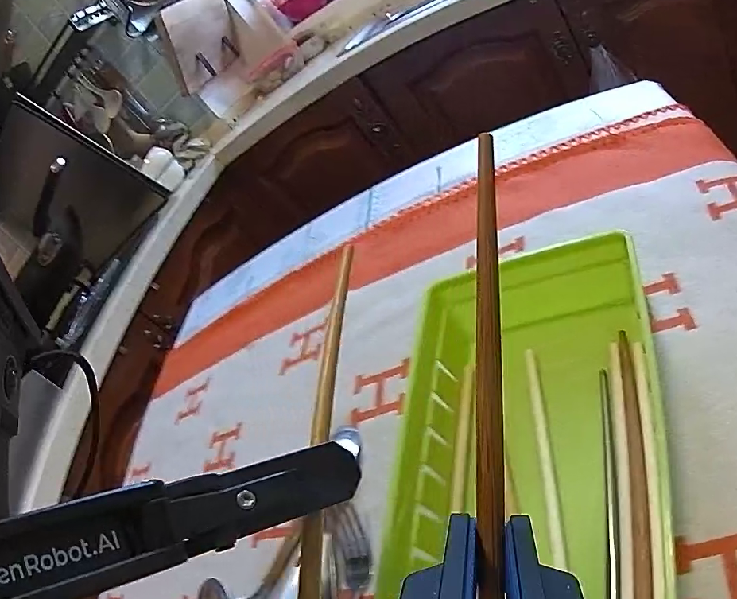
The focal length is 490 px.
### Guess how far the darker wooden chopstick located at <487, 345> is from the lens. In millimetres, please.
roughly 133 millimetres

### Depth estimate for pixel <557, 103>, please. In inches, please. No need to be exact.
roughly 32 inches

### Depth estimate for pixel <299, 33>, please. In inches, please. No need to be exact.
roughly 51 inches

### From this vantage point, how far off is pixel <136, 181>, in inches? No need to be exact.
roughly 37 inches

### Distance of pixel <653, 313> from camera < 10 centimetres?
no

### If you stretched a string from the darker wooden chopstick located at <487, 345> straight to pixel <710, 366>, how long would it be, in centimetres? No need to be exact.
roughly 14 centimetres

